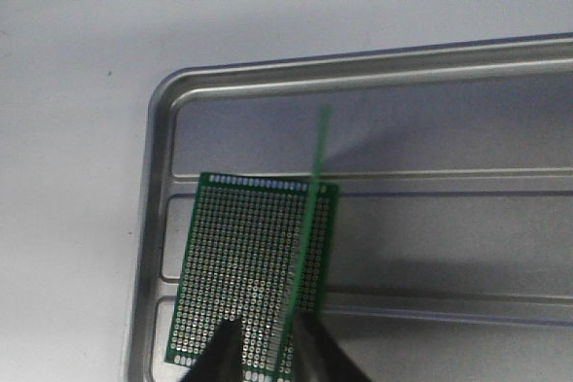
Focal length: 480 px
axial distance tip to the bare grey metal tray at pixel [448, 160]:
80 mm
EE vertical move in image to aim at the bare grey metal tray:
up
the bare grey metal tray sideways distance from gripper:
right by 68 mm
